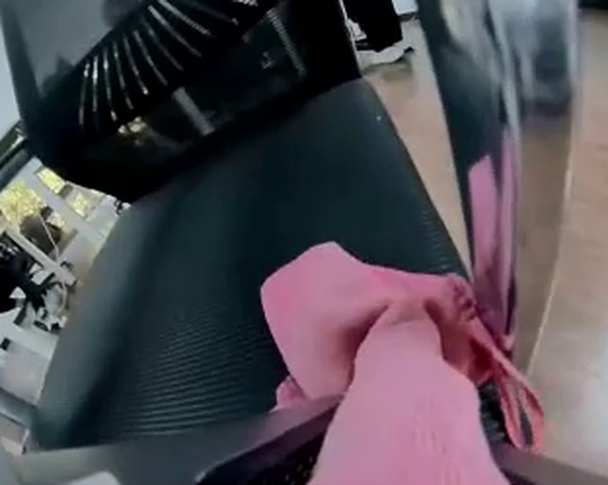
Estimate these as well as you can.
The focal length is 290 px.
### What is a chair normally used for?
A chair is normally used for a person to sit on.

### What's the distance to the point at pixel 232,275 from the camera position in cm? Leave out the unit.
21.1

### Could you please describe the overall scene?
The scene is a tilted, close view of pink fabric against a broad, dark, finely ribbed surface. A black object with bright, fanned streaks is at the upper left, and a shiny, partly reflective surface stands on the right. The background includes a light brown floor on the right and pale structures with yellow-green patches on the left.

### please estimate depth for the spot at pixel 147,410
Give it in cm. Leave out the unit.
17.3

### Estimate, in the real 3D scene, the distance from the point at pixel 232,275 to the spot at pixel 186,18. Give it in cm. Leave out the unit.
29.4

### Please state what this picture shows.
The picture shows pink fabric with a cord-like loop in front of a dark, ribbed surface, with a light brown floor to the right.

### Tell me the distance from the camera to the spot at pixel 273,184. Give it in cm. Leave out the unit.
26.3

